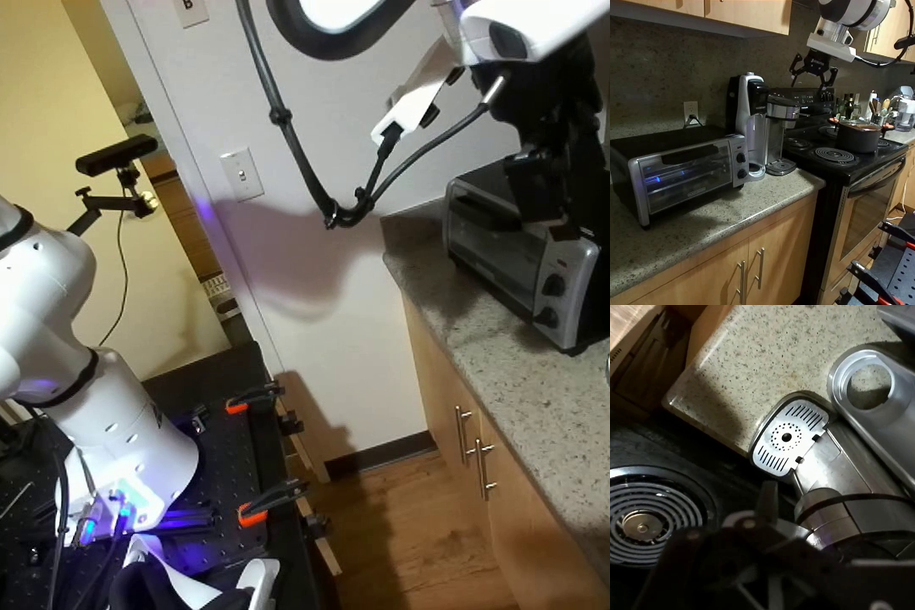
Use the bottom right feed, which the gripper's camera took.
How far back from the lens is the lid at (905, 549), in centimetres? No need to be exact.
Approximately 30 centimetres.
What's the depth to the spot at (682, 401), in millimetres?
Approximately 508 millimetres.
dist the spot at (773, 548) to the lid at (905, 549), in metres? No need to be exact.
Approximately 0.26 metres.
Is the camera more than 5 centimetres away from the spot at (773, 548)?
Yep.
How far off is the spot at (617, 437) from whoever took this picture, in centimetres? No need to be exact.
Approximately 46 centimetres.
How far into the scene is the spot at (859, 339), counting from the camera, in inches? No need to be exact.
Approximately 20 inches.
